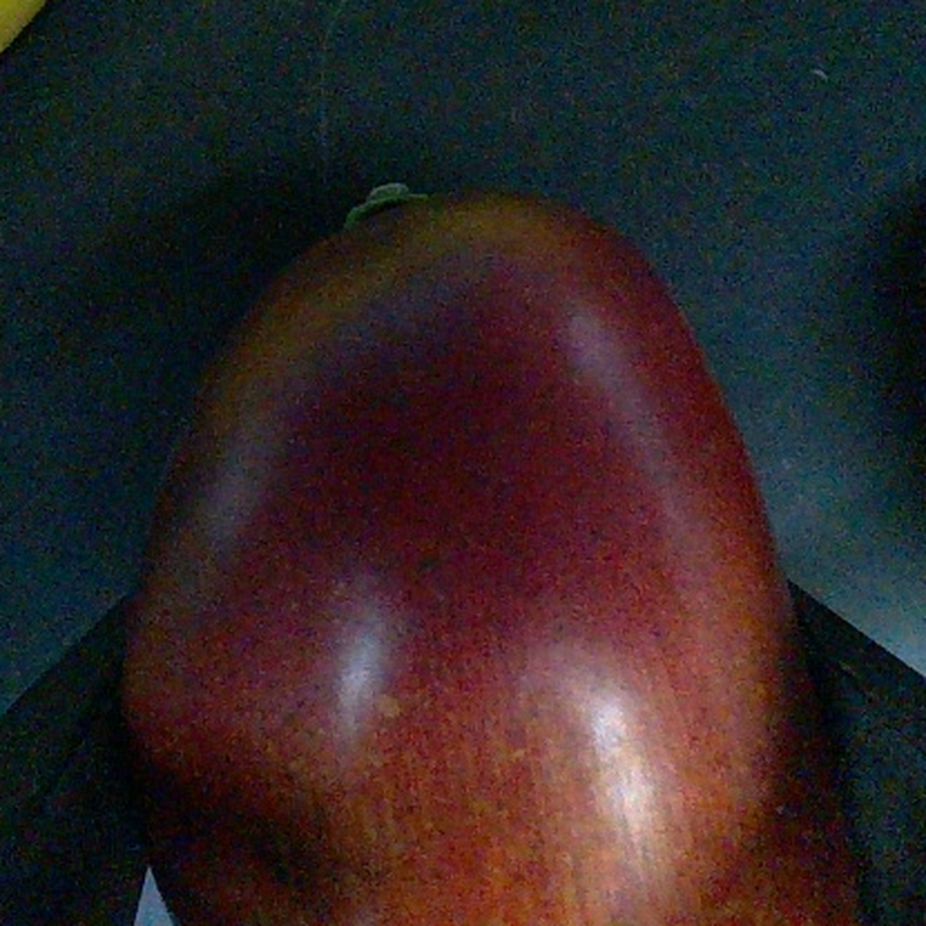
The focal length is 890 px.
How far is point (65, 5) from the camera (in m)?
0.136
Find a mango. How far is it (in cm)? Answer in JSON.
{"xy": [467, 567], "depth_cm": 6.7}
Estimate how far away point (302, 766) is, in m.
0.066
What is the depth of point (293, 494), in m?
0.071
